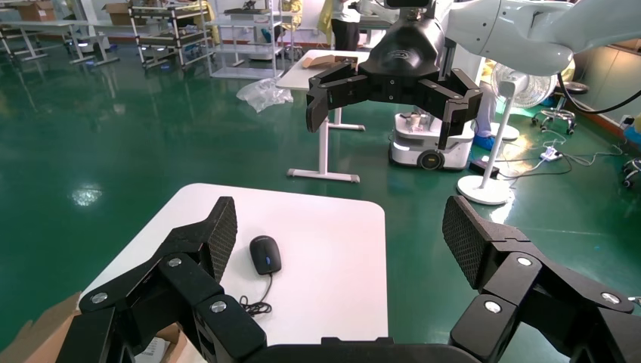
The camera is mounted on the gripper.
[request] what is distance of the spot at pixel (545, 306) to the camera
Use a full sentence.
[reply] From the lens, the spot at pixel (545, 306) is about 10.0 cm away.
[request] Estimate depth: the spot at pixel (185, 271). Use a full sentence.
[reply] The spot at pixel (185, 271) appears at a camera distance of 10.1 cm.
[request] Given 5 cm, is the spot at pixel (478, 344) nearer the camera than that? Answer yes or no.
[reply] no
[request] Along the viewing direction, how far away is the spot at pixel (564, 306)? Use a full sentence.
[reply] The spot at pixel (564, 306) has a depth from the camera of 9.5 cm.
